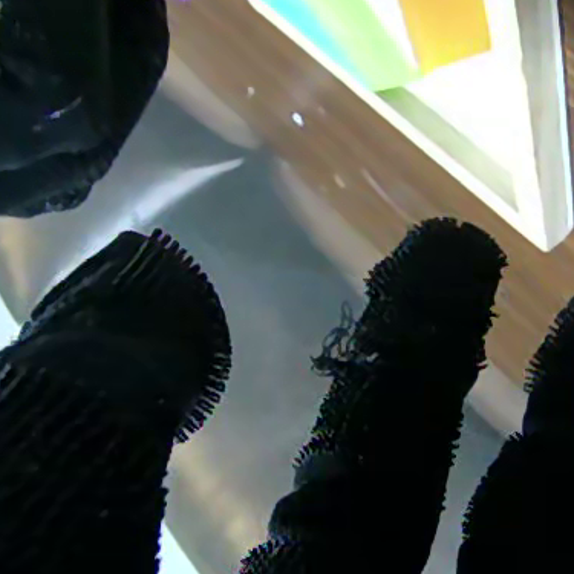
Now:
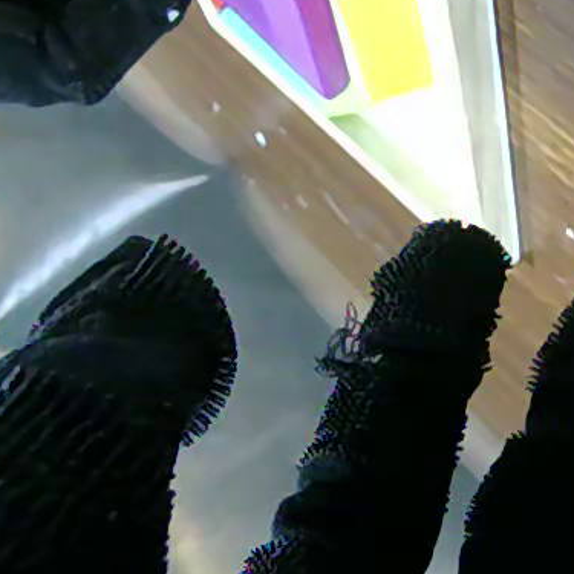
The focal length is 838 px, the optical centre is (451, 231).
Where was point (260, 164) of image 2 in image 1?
[296, 145]
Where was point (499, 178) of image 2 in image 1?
[556, 144]
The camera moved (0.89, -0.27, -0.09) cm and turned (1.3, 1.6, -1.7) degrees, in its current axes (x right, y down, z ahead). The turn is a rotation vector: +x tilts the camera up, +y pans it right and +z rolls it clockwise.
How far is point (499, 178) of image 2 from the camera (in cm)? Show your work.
Same point in image 1: (556, 144)
Lens distortion: small
Corrected for the turn = (556, 144) rotated by (-1.3, -1.6, 1.7) degrees = (534, 166)
Disparity in x = 534 - 499 = 35 px
Pixels from centre = 534 - 451 = 83 px
Depth = (focal length * move right - pixels from centre * move ahead) / disparity = (838 * 0.89 - 83 * (-0.09)) / 35 = (745.82 - (-7.47)) / 35 = 753.29 / 35 = 21.5 cm
